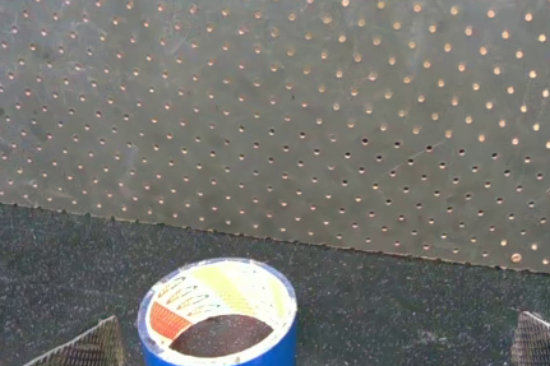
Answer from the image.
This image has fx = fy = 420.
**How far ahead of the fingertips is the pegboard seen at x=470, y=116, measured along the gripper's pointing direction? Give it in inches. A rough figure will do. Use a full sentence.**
The approach depth from the fingertips to the pegboard seen at x=470, y=116 is about 9 in.

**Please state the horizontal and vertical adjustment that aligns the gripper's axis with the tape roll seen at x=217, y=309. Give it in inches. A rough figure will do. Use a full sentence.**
To line the gripper up with the tape roll seen at x=217, y=309 in its own frame, it should move 3 in left and 6 in down.

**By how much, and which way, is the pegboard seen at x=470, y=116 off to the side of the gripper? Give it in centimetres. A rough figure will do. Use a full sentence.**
Laterally, the pegboard seen at x=470, y=116 lies away from the gripper tips by 11 cm right.

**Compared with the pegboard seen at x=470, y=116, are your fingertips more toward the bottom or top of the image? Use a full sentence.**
The fingertips are nearer the bottom of the image than the pegboard seen at x=470, y=116.

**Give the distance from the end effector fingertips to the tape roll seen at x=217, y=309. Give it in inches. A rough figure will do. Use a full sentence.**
The Euclidean distance from the gripper fingertips to the tape roll seen at x=217, y=309 is 9 in.

